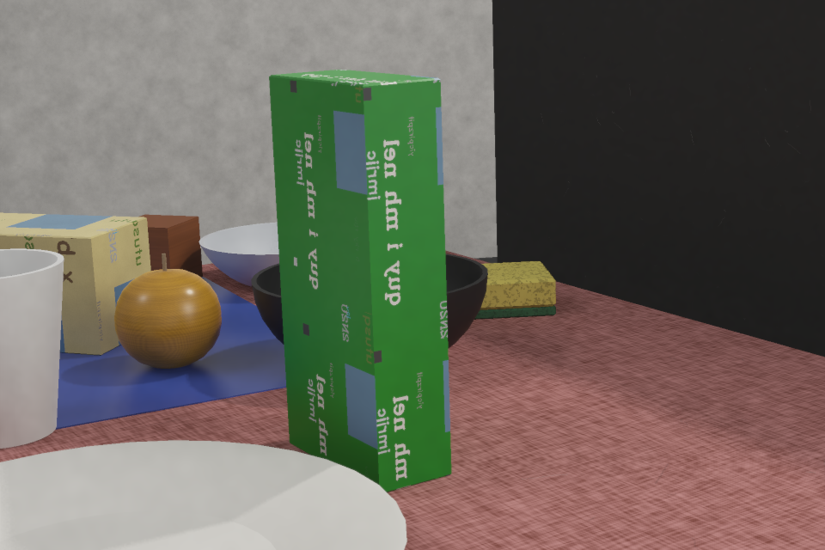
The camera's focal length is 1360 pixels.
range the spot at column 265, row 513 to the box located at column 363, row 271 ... 11.0 cm
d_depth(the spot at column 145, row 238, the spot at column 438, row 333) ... 27.3 cm
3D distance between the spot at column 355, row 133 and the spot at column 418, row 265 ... 6.4 cm
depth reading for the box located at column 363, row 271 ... 58.2 cm
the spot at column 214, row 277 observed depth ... 103.8 cm
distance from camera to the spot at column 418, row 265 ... 59.0 cm
